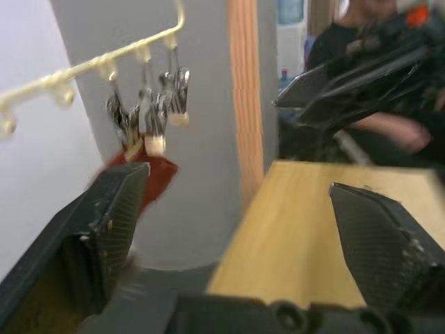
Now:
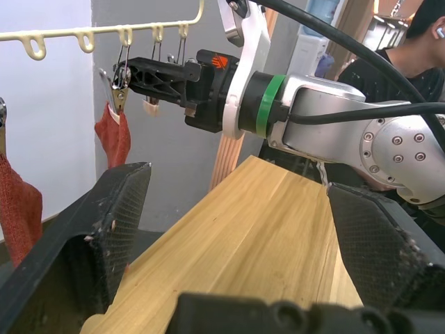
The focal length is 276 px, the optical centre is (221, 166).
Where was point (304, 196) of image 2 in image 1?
hidden
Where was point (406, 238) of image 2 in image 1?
on the gripper
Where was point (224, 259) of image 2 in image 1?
[289, 289]
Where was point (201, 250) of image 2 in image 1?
[260, 285]
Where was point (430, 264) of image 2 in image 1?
on the gripper
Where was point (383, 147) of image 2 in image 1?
out of view
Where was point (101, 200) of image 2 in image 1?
on the gripper
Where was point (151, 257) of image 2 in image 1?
hidden
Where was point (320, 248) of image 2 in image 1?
hidden
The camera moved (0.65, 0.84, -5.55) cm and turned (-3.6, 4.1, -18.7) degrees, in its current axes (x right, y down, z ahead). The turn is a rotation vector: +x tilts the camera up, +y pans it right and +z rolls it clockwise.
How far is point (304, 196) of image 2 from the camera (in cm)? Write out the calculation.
Match in image 1: hidden, so can't triangulate
Depth by eye: about 59.8 cm
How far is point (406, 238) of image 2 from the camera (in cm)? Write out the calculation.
Match in image 1: it moves with the camera, so can't triangulate
Depth by eye: about 6.7 cm
